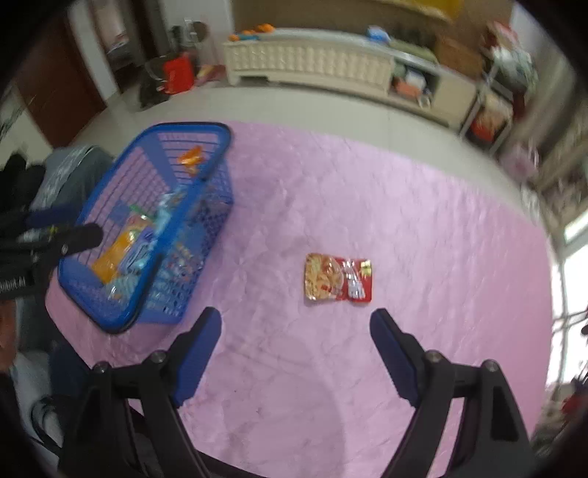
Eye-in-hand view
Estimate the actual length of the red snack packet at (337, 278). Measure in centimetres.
8.7
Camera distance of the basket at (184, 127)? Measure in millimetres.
223
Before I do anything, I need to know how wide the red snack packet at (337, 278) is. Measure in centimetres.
5.5
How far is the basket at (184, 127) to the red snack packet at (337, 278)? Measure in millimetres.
269
